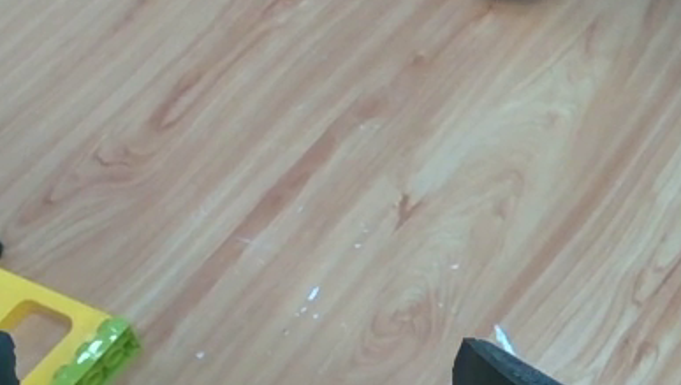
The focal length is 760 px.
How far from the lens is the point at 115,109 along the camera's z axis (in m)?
0.479

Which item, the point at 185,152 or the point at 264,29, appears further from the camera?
the point at 264,29

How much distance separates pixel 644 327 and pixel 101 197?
31.0 cm

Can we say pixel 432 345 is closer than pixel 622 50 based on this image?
Yes

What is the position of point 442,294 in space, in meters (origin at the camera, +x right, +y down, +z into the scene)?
(0.054, 0.056, 0.419)

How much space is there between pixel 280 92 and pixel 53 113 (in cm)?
14.6

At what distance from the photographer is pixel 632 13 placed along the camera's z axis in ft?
1.739

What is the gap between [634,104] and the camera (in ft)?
1.611

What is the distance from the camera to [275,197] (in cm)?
44.8

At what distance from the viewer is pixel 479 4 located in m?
0.532

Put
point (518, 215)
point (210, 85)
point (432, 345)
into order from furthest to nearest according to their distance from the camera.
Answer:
point (210, 85), point (518, 215), point (432, 345)

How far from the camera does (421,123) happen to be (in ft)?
1.571

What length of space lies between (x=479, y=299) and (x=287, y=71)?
0.192 meters

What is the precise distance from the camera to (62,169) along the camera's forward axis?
0.455m

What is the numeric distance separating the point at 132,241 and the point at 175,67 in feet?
0.429

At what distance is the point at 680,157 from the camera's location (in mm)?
471

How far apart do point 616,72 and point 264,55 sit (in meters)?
0.220

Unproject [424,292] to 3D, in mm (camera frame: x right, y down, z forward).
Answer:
(44, 55, 419)

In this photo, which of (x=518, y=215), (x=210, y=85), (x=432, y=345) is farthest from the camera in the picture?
(x=210, y=85)

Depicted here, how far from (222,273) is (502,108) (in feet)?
0.657

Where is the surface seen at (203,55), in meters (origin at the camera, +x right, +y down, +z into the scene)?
(-0.092, -0.090, 0.505)

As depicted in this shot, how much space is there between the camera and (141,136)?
469 mm
